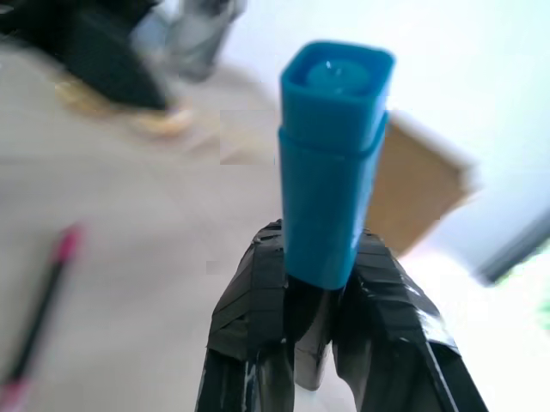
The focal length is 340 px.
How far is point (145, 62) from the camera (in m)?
0.134
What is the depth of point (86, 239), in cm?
24.1
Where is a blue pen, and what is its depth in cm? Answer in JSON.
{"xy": [331, 164], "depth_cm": 5.2}
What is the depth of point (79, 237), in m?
0.240
